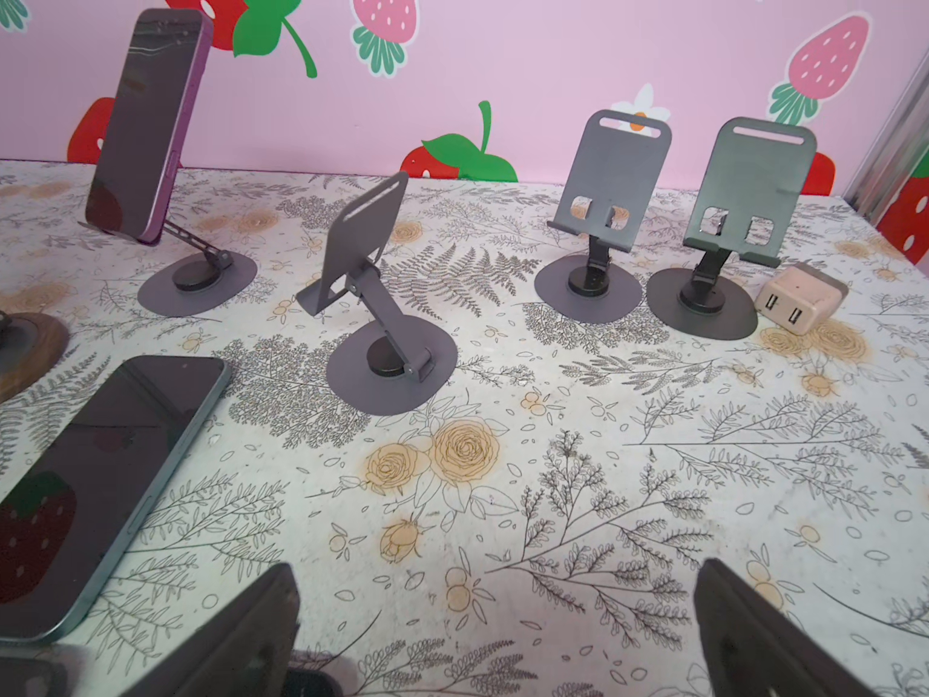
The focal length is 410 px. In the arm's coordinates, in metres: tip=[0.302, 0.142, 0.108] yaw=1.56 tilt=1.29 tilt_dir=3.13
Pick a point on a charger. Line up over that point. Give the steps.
Charger: pixel (799, 304)
Where the gripper would land: (493, 683)
Error right in the image ≈ 0.219 m
Error up in the image ≈ 0.196 m
Image right, in the arm's axes = (cos(yaw), sin(yaw)) = (cos(1.56), sin(1.56)) = (0.011, 1.000)
Image up, in the arm's axes = (-sin(yaw), cos(yaw)) = (-1.000, 0.011)
Move = error right × image right + error up × image up = 0.219 × (0.011, 1.000) + 0.196 × (-1.000, 0.011) = (-0.194, 0.221) m
Goal = tip + move = (0.302, 0.142) + (-0.194, 0.221) = (0.108, 0.363) m
Distance to move = √((-0.194)² + 0.221²) = 0.294 m
Already lined up (within 0.02 m)? 0.294 ≥ 0.02, so no
